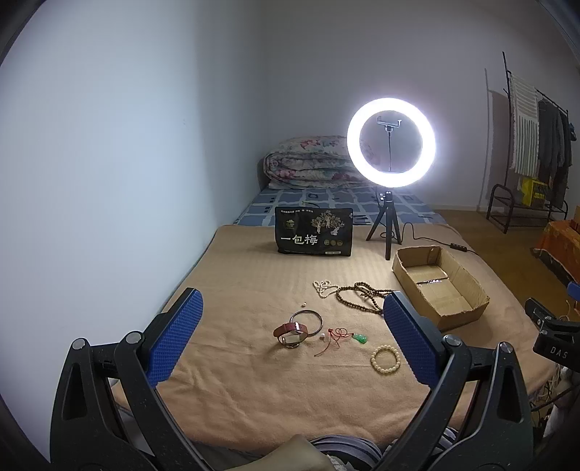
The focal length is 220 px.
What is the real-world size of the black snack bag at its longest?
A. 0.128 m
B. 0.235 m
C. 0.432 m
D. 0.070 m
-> B
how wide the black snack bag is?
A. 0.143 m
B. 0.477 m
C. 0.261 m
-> A
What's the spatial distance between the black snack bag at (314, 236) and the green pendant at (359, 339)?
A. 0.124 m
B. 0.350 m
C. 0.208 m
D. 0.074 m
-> B
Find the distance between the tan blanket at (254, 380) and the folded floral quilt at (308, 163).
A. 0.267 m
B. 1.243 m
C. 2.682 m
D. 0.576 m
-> B
